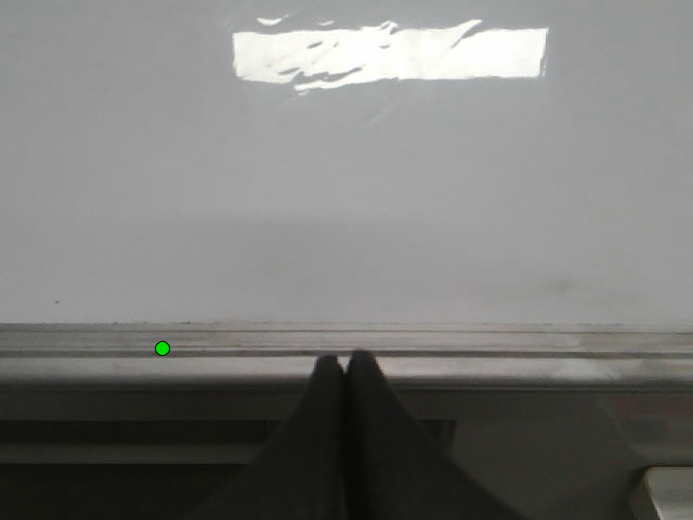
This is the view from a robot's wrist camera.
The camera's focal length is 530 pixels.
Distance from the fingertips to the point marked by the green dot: 8.3 cm.
